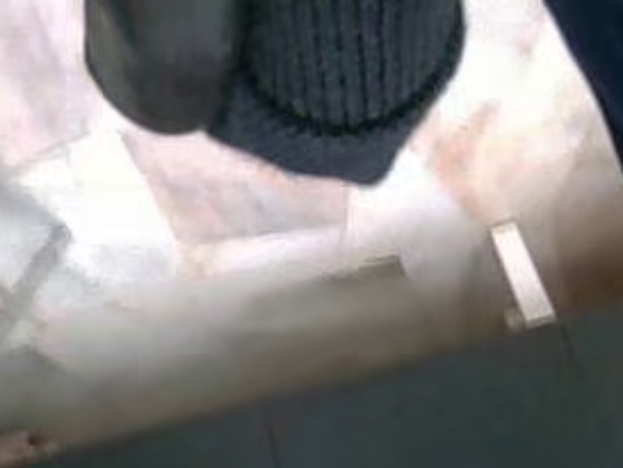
viewer distance to the spot at x=286, y=455 ... 108.0 centimeters
viewer distance to the spot at x=181, y=265 ... 125.2 centimeters
viewer distance to the spot at x=464, y=160 ... 119.2 centimeters
viewer distance to the spot at x=172, y=12 ... 7.6 centimeters
viewer distance to the spot at x=227, y=204 ... 116.9 centimeters
viewer distance to the spot at x=174, y=261 ... 123.9 centimeters
camera depth of the spot at x=494, y=202 ... 127.1 centimeters
